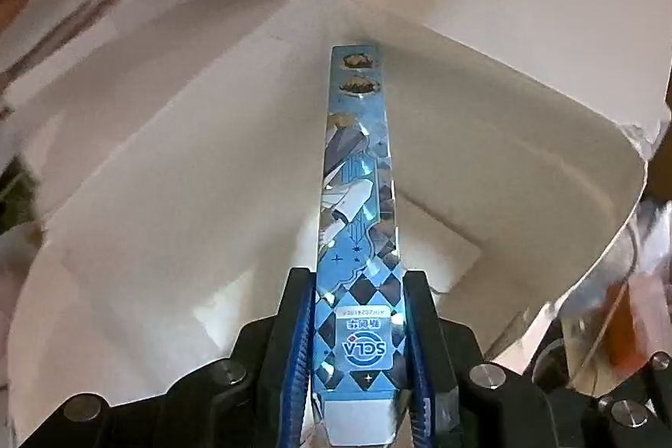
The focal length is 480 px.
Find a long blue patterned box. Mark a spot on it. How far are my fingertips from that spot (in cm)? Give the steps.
Where the fingertips would meet: at (348, 288), depth ≈ 13.1 cm
Long blue patterned box: at (359, 378), depth ≈ 9.3 cm
Forward = object depth − fingertip depth = 9.3 − 13.1 = -3.8 cm
Right of the fingertips ≈ 0.2 cm
Down from the fingertips ≈ 1.0 cm
Total distance = √(forward² + right² + down²) = √((-3.8)² + 0.2² + 1.0²) = 3.9 cm
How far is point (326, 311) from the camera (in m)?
0.10
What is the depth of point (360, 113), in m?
0.16
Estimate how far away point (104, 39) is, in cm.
27.1
